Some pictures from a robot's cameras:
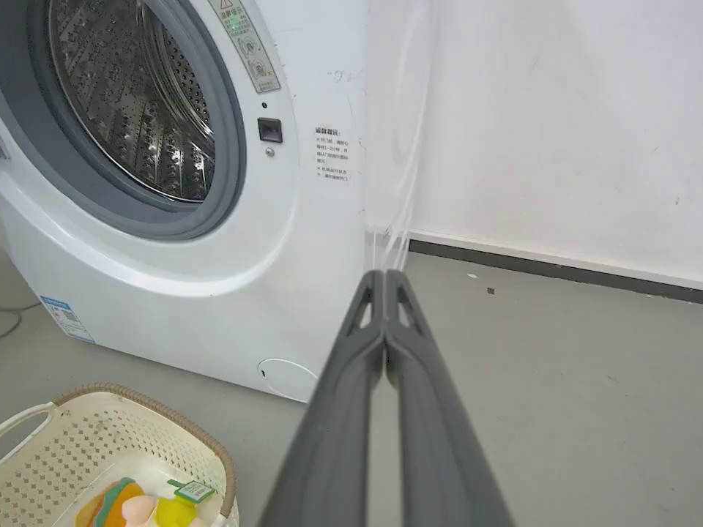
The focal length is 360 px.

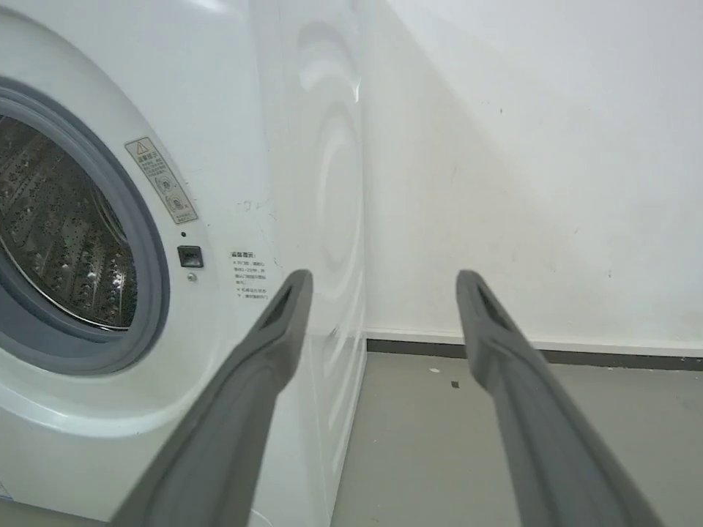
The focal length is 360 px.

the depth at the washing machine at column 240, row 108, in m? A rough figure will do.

It's about 0.28 m away.

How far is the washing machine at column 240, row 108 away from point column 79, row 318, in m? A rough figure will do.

Estimated: 0.46 m.

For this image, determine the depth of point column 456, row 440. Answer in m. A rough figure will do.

Estimated at 0.70 m.

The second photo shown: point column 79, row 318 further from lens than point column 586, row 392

no

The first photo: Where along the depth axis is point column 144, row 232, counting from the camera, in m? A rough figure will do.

About 0.50 m.

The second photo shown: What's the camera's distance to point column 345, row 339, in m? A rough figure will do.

About 0.65 m.

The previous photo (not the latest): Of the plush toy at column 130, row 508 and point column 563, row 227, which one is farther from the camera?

It's point column 563, row 227.

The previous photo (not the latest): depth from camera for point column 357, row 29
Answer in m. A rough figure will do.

I'd estimate 0.26 m.

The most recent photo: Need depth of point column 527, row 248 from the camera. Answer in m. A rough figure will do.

About 0.78 m.

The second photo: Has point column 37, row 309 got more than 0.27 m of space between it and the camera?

yes

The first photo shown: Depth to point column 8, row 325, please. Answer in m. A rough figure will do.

It's 0.81 m away.

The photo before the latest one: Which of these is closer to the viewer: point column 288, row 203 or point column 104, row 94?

That's point column 288, row 203.

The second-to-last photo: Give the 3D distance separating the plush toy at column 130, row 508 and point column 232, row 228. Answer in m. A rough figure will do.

Around 0.36 m.

